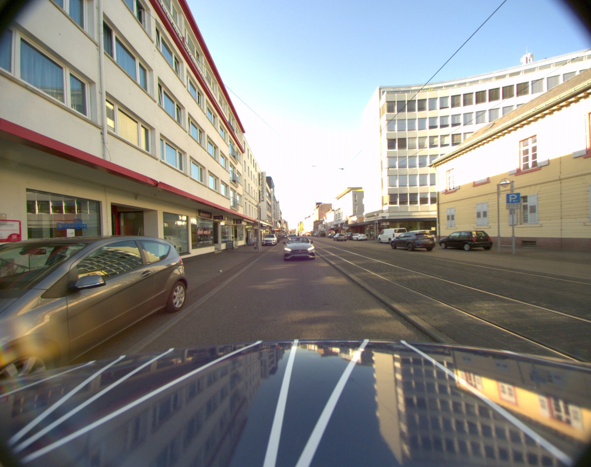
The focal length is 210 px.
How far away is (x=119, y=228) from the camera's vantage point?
10.2m

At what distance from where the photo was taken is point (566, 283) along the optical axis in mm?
5769

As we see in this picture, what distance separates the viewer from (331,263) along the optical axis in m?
10.6

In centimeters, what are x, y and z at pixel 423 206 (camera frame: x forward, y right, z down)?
(3572, 2185, -511)

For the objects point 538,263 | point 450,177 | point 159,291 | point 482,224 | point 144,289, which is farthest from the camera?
point 450,177

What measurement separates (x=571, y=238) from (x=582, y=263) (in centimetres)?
502

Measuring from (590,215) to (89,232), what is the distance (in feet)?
77.7

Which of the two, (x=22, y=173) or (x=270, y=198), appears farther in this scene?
(x=270, y=198)

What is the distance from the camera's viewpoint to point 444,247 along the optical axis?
1713 cm

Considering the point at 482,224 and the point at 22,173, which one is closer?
the point at 22,173

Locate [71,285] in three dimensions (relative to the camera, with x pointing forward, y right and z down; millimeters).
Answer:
(2389, -2589, 569)

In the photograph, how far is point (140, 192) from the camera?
25.9ft

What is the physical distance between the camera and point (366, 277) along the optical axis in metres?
7.24

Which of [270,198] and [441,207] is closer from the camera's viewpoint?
[441,207]

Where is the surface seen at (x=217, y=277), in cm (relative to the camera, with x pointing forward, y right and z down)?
(843, -323, 168)

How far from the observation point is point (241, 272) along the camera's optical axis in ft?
31.0

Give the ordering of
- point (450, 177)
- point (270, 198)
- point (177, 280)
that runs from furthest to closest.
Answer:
1. point (270, 198)
2. point (450, 177)
3. point (177, 280)

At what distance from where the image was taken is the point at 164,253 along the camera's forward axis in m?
4.30

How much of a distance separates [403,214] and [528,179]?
2167cm

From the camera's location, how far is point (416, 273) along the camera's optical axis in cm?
767

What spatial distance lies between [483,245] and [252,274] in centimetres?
1581

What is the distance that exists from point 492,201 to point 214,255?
23.2 metres

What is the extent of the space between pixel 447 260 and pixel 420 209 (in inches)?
1107
